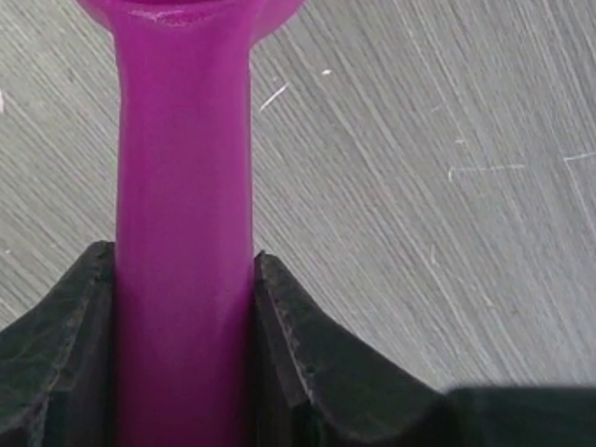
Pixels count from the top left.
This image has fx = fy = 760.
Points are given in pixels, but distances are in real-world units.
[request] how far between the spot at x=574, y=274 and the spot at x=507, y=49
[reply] 16.8 cm
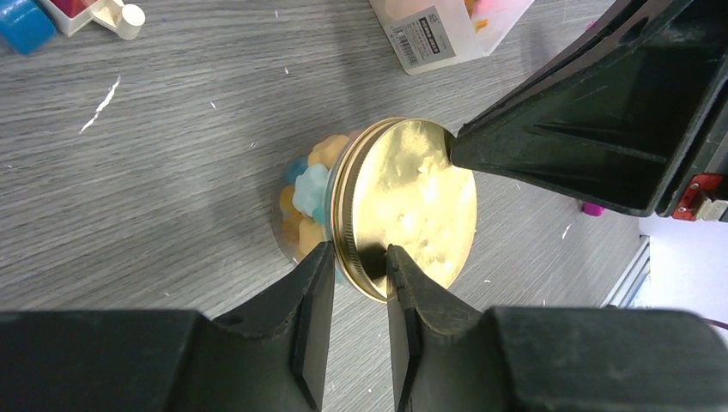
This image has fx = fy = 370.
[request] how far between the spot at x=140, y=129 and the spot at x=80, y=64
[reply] 2.9 cm
